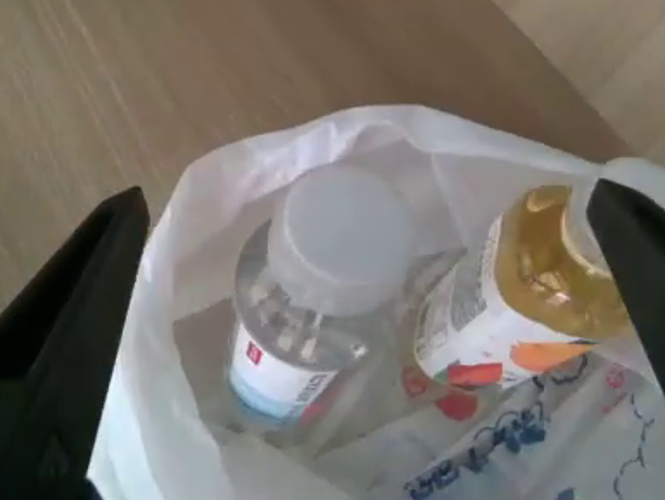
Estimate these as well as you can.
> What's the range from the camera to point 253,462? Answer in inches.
10.3
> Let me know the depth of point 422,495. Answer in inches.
11.0
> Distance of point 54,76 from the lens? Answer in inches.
15.2
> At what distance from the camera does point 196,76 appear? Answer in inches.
16.3
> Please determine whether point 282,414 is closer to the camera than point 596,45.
yes
